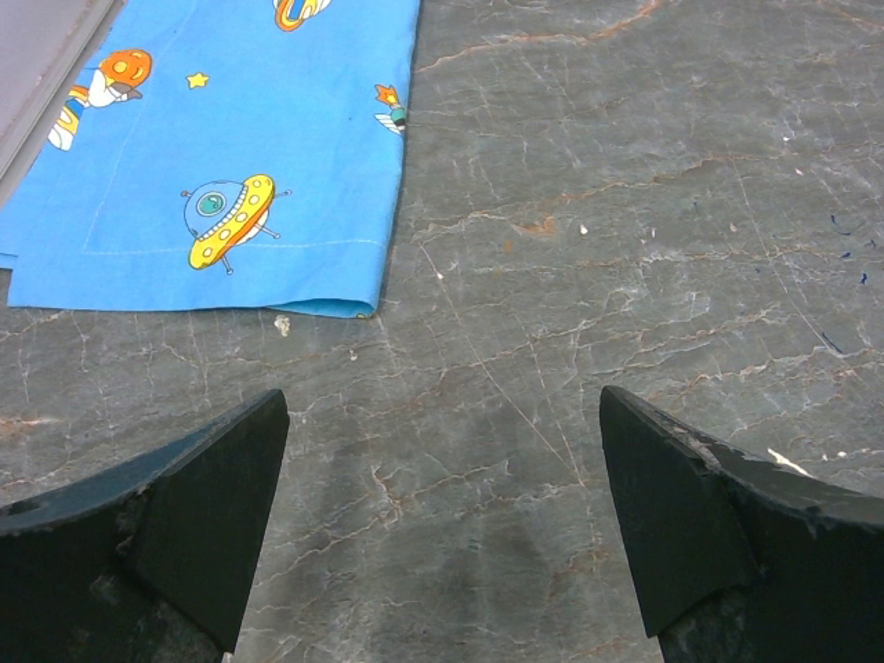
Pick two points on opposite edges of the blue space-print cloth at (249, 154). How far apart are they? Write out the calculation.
Physical size ≈ 18.4 cm
Edge pixels: (41, 149), (404, 159)
Size in the image = √((404 - 41)² + (159 - 149)²) = 363 px
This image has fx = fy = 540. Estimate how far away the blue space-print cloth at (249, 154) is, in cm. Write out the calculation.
Depth = focal length × physical size / size in the image = 540 × 18.4 / 363 = 27.4 cm
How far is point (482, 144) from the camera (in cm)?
28.1
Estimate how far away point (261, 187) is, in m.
0.254
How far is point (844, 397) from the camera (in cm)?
21.3
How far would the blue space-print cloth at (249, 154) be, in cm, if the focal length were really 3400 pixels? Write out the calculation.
Depth = focal length × physical size / size in the image = 3400 × 18.4 / 363 = 172.3 cm
